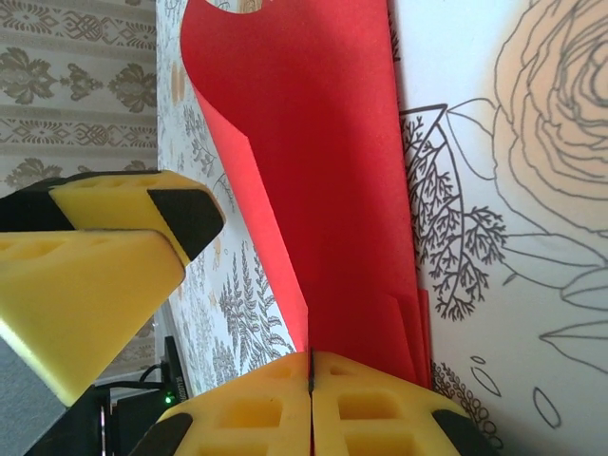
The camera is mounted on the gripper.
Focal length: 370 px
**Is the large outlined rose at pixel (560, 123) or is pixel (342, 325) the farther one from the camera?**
Pixel (342, 325), it's more distant.

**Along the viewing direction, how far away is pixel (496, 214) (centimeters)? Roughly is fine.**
That's 6 centimeters.

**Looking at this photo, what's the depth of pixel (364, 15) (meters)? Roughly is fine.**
It's about 0.08 meters away.

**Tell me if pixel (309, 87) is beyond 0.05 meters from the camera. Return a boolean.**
True

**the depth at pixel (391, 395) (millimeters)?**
Roughly 68 millimeters.

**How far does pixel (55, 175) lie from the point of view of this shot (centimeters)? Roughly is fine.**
54 centimeters.

